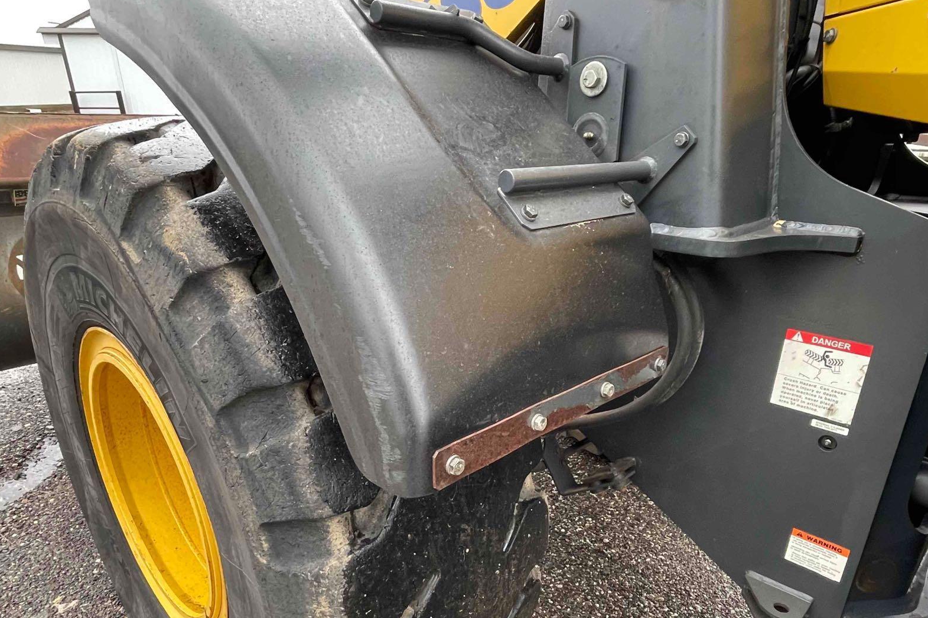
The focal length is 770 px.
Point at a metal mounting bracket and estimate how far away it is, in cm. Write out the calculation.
Position in the image: (757, 239)
Endpoints: (653, 239), (861, 237)
Span in the image = √((861 - 653)² + (239 - 237)²) = 208 px
True span ≈ 37.7 cm
Distance = focal length × true span / span in the image = 770 × 37.7 / 208 = 139.6 cm
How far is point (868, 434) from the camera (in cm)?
147.3
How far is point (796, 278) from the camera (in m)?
1.483
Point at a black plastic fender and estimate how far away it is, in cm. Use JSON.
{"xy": [391, 200], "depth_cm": 116.0}
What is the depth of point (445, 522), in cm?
144.3
